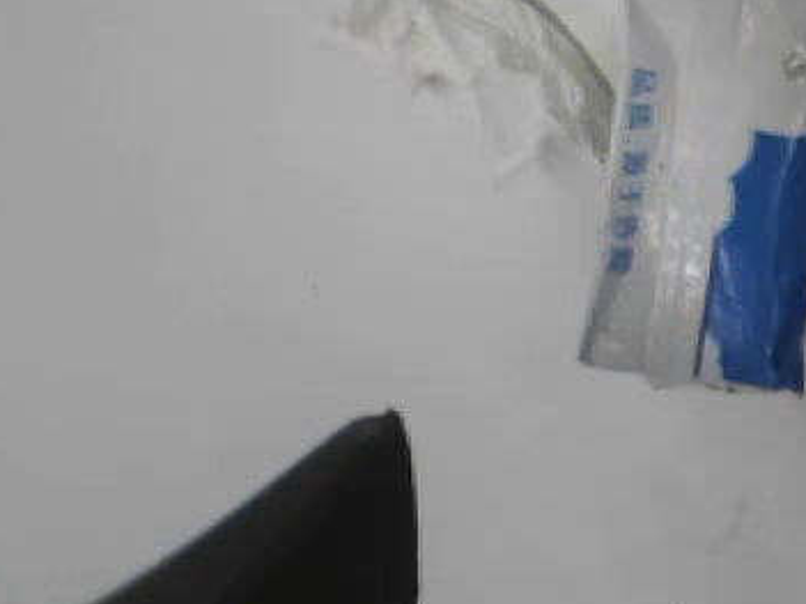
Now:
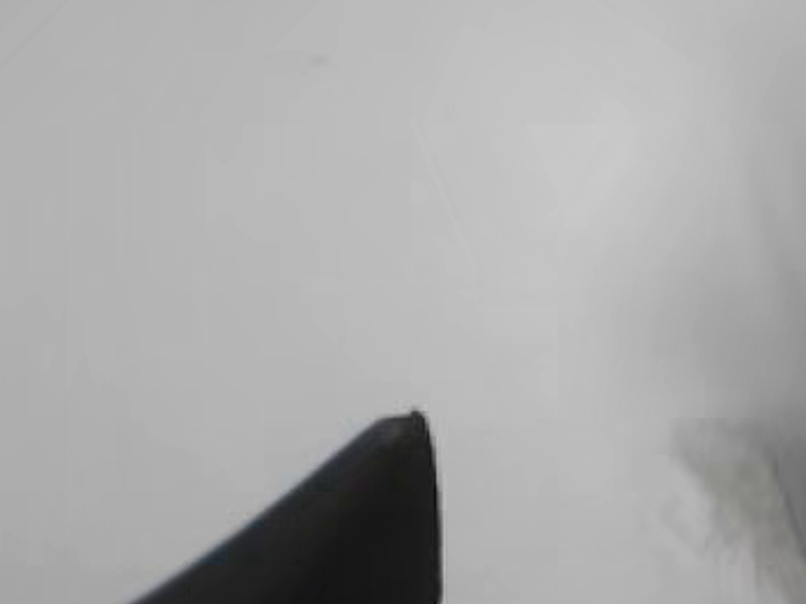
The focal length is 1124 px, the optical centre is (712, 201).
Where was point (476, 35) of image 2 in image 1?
out of view
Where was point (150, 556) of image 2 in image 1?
out of view
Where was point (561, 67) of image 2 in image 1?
out of view
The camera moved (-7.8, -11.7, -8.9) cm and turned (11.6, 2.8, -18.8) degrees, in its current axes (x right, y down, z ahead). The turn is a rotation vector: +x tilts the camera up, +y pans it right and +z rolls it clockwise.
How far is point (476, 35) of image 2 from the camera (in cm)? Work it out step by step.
Same point in image 1: out of view, so can't triangulate
Depth: about 37.4 cm
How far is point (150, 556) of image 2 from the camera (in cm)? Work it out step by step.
Same point in image 1: out of view, so can't triangulate
Depth: about 37.1 cm
